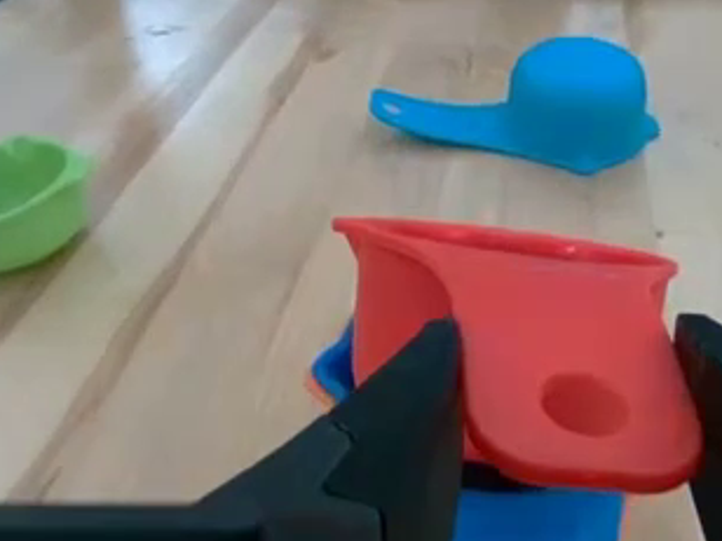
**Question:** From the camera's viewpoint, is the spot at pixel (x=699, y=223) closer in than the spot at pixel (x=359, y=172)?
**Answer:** yes

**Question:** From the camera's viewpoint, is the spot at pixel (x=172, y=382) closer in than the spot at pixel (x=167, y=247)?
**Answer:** yes

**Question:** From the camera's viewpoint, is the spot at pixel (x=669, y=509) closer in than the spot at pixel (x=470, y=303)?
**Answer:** no

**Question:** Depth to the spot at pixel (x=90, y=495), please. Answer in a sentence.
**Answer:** The camera is 23.8 centimeters from the spot at pixel (x=90, y=495).

